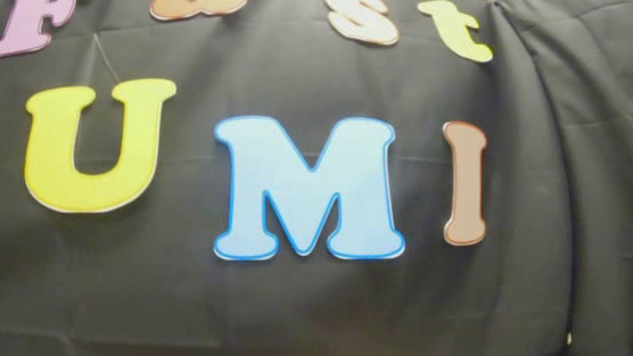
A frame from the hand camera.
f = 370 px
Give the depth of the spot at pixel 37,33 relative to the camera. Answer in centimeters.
The spot at pixel 37,33 sits about 75.1 cm away.
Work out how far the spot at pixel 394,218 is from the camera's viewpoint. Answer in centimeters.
76.0 cm or so.
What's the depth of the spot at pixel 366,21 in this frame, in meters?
Estimated at 0.963 m.
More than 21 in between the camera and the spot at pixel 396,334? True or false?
True.
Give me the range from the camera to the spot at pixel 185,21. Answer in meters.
Looks like 0.829 m.
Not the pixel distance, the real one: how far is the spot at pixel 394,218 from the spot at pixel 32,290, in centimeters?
Somewhere around 77.7 cm.
